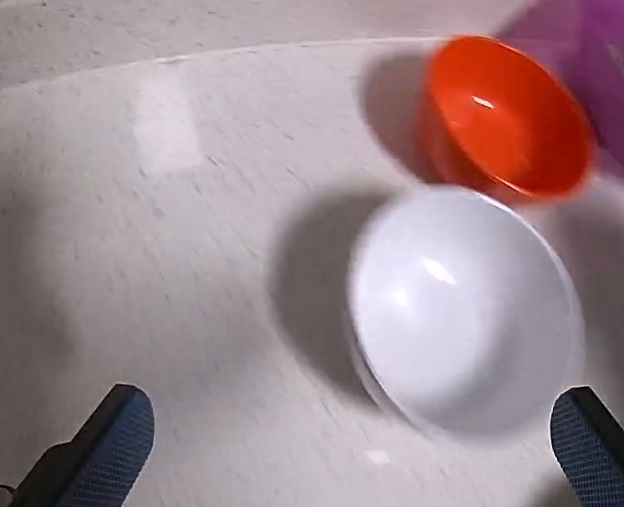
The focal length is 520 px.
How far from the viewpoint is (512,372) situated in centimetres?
24.7

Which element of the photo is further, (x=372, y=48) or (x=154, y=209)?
(x=372, y=48)

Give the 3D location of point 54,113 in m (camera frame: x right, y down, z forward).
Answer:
(-0.146, -0.079, 0.256)

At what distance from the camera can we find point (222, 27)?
0.312m

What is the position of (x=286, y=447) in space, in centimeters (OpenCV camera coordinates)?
(-1.3, 8.7, 22.1)

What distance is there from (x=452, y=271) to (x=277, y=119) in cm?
13.3

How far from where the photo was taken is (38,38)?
0.845 feet

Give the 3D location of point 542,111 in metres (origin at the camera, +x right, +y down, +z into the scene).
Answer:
(0.172, -0.109, 0.349)

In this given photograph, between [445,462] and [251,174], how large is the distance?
0.181m

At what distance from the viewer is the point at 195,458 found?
20.7 centimetres

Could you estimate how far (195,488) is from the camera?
20.2 cm

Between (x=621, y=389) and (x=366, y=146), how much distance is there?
0.238 m

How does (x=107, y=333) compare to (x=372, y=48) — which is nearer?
(x=107, y=333)

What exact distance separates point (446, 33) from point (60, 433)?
40.0cm

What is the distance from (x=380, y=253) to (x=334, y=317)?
0.039 m

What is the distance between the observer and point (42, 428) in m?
0.190

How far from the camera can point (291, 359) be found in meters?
0.239

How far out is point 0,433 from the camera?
0.605 ft

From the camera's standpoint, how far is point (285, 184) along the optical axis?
27.7cm
